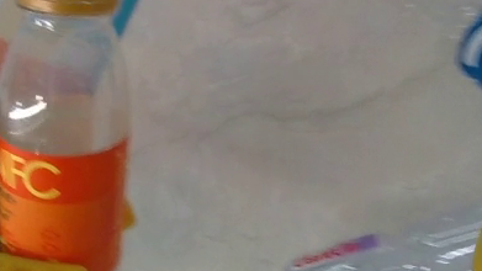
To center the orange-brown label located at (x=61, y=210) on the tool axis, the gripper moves 7 cm left and 7 cm down.
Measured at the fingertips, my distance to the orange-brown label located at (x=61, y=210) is 13 cm.
